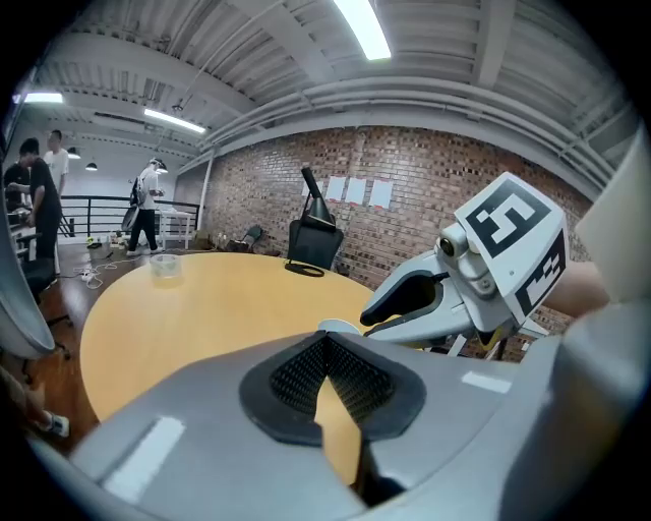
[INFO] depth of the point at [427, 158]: 1298 mm
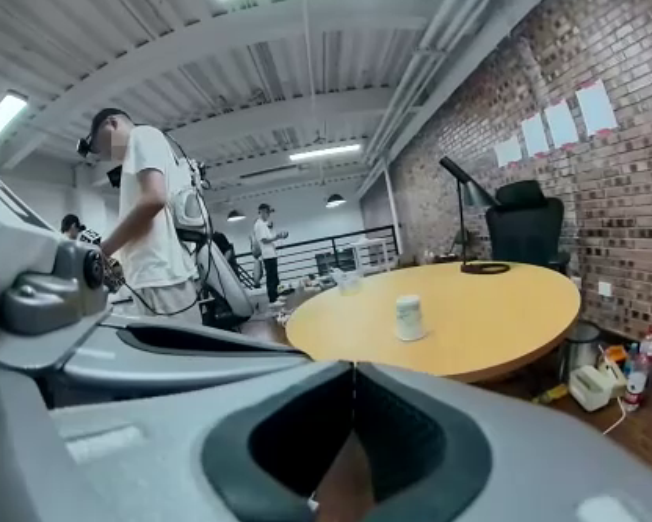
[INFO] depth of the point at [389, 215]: 5153 mm
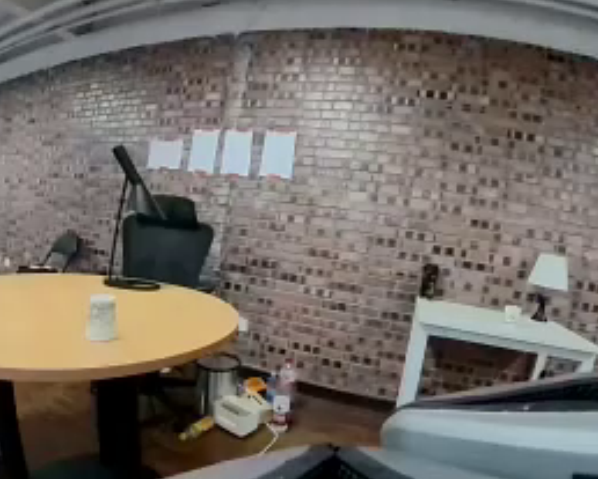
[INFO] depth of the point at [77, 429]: 1453 mm
